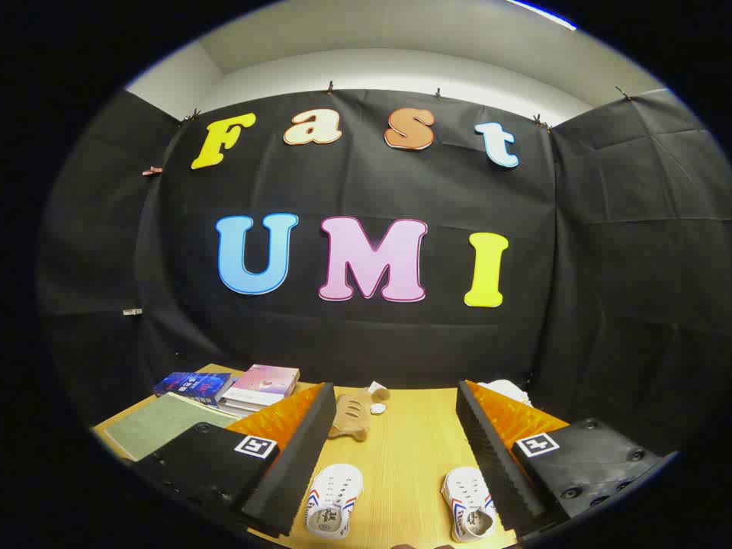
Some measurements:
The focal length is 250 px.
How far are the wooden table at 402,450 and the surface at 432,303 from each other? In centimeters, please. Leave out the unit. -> 54.2
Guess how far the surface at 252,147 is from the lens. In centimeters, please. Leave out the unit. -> 81.8
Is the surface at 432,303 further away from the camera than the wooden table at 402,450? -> yes
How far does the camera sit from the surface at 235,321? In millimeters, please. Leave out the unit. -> 838
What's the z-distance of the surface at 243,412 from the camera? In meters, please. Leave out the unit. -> 0.465
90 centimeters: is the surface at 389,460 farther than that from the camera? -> no
